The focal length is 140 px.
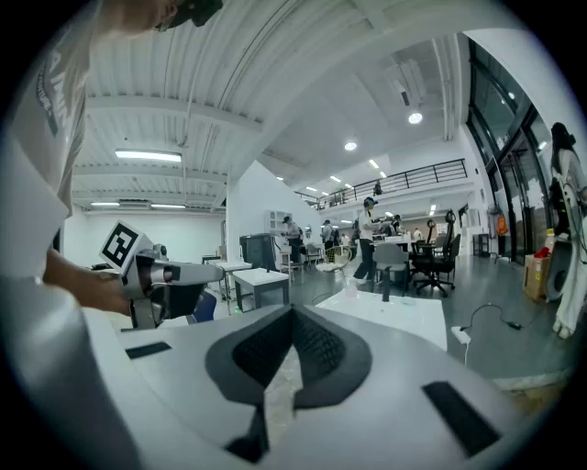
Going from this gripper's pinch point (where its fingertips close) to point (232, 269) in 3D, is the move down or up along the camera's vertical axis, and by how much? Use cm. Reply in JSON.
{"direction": "down", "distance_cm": 47.9}

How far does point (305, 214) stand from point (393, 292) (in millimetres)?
3959

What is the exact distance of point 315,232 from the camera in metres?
5.34

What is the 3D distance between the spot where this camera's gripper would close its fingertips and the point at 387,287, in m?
0.79

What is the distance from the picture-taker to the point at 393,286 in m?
1.98

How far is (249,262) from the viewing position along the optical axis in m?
2.87

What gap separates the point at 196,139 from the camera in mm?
1739

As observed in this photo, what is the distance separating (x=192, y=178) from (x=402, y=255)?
4248 millimetres

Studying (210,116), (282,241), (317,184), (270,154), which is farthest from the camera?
(317,184)

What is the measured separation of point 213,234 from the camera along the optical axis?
489.8 centimetres

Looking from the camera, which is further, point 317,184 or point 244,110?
point 317,184

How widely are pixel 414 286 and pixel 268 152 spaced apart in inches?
298.82

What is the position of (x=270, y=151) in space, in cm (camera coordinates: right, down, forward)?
(-128.0, -423.5, 637.2)

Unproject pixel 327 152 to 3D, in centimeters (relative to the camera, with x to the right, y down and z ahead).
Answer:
(167.8, -424.2, 643.0)

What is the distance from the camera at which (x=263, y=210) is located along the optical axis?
158.67 inches

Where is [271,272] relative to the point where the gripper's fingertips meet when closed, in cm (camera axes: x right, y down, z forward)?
(-30.4, 42.1, 162.0)

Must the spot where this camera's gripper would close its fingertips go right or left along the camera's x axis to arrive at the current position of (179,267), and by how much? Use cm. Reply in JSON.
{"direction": "left", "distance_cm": 15.6}

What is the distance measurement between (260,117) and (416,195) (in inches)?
234.05

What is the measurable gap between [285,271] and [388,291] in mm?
2808

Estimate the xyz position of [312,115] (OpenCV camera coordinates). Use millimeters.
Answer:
(638, -4507, 4230)

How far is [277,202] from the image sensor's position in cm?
442.3

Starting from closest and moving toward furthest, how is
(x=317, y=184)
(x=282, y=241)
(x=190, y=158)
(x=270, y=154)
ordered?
(x=190, y=158) → (x=282, y=241) → (x=270, y=154) → (x=317, y=184)

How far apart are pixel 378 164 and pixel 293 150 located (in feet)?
15.07

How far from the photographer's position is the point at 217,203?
4289 mm

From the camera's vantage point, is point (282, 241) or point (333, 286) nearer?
point (333, 286)

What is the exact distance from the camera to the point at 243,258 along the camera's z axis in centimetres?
297.8

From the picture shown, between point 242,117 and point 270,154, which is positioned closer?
point 242,117
